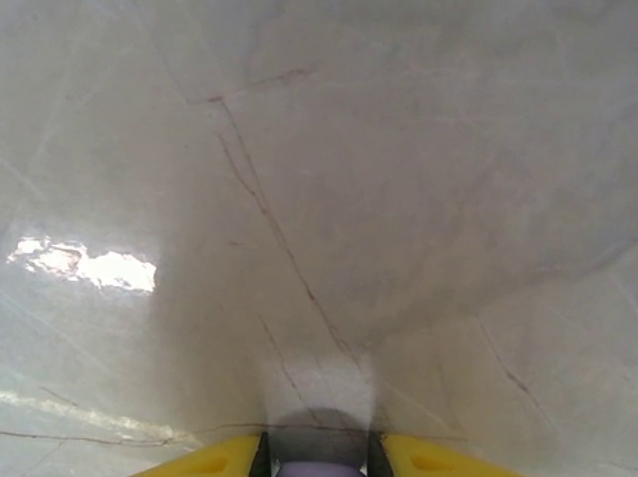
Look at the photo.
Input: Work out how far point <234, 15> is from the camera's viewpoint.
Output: 6.2 centimetres
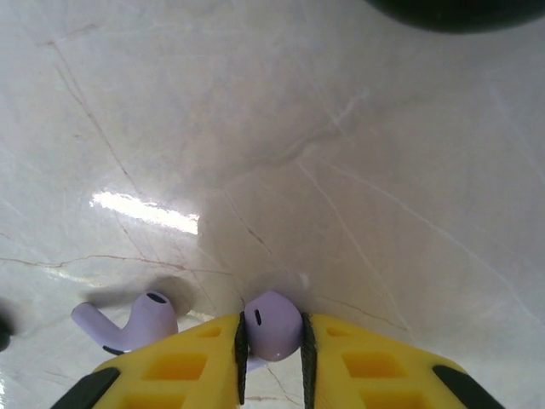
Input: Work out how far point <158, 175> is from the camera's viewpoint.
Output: 7.8 centimetres
